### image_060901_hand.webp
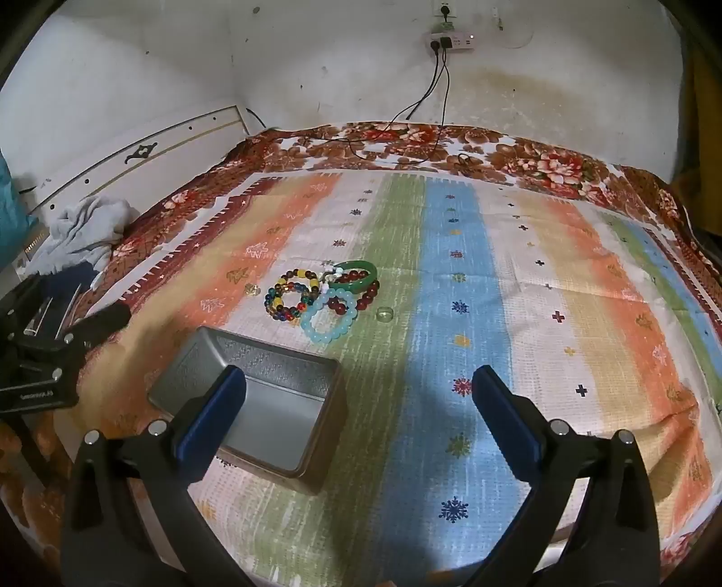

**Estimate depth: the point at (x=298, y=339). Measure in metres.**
0.303 m

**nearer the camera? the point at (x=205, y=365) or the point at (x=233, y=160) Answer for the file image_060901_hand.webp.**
the point at (x=205, y=365)

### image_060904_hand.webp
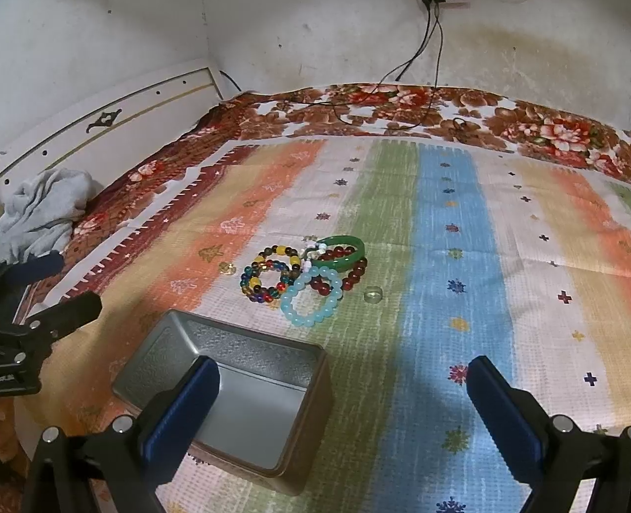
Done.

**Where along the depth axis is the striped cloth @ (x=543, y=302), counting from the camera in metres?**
0.267 m

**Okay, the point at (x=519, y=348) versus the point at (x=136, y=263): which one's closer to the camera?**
the point at (x=519, y=348)

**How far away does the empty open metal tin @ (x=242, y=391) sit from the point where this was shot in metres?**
0.240 m

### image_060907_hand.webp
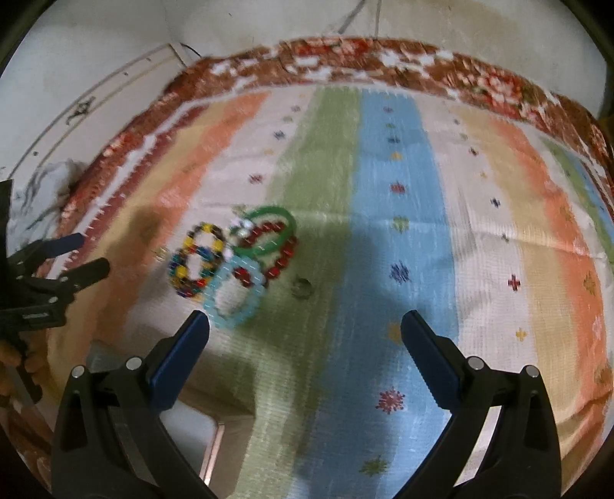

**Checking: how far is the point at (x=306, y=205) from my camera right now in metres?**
0.274 m

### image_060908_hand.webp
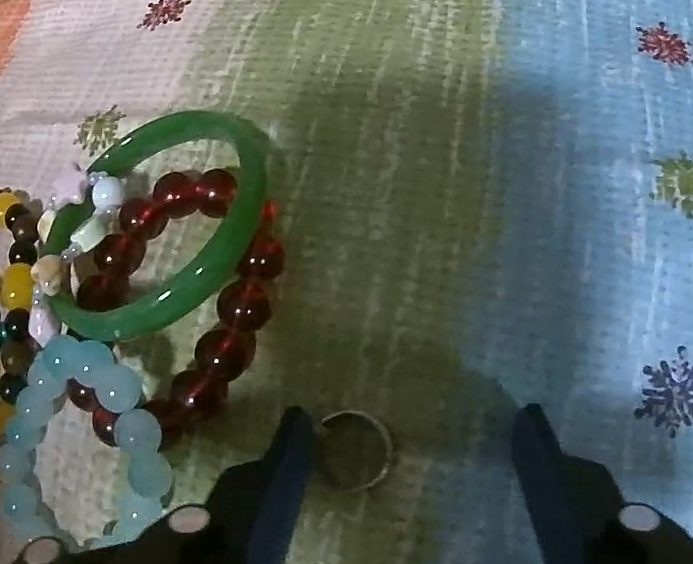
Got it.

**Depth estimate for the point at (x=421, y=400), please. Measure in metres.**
0.119 m

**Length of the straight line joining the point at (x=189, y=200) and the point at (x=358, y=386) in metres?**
0.071 m

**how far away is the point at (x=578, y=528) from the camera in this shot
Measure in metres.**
0.068 m

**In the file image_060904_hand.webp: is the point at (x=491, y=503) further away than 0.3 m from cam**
no

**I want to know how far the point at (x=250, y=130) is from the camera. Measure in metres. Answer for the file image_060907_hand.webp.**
0.395 m

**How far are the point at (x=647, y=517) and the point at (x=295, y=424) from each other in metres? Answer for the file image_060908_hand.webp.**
0.072 m

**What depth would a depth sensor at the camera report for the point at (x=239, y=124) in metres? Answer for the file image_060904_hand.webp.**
0.939 m

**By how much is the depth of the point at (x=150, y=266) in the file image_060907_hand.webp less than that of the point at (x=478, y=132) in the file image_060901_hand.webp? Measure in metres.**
0.589 m

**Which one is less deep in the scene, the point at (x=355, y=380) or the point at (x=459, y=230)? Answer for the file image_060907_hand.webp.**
the point at (x=355, y=380)

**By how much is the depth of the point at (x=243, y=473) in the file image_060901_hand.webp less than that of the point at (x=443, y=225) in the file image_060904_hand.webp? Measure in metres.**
0.218 m

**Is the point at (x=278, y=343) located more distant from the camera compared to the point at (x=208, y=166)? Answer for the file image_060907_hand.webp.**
no

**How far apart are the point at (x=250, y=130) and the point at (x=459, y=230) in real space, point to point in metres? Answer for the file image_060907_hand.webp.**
0.383 m

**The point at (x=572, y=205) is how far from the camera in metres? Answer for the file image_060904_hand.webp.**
0.409 m

